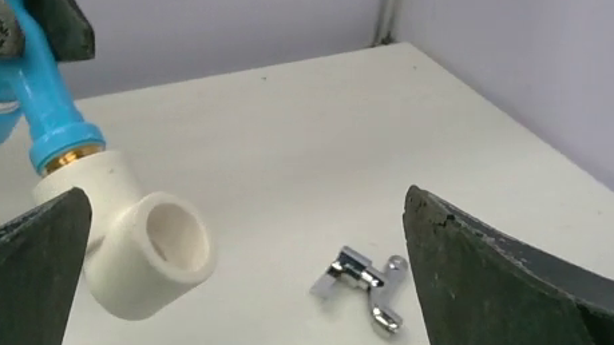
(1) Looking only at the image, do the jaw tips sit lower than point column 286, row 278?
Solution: no
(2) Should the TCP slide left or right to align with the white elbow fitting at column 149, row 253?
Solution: left
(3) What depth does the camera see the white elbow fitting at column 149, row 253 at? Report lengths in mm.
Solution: 159 mm
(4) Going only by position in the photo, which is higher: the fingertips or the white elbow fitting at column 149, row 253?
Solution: the fingertips
